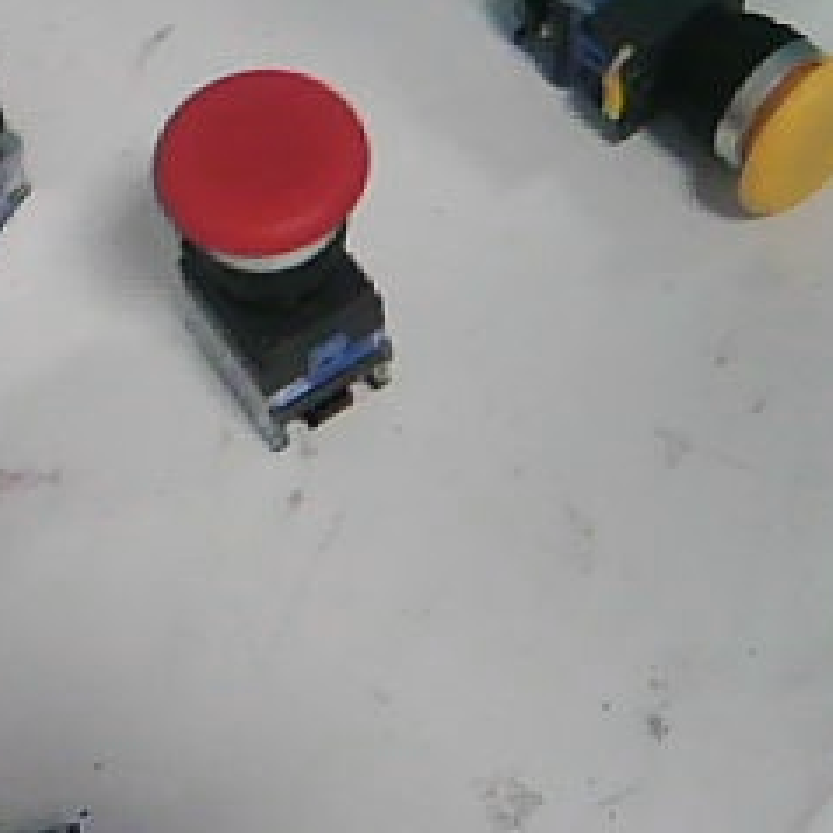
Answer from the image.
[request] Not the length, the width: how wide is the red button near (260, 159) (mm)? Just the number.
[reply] 37
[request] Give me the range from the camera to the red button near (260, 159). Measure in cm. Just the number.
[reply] 29.5
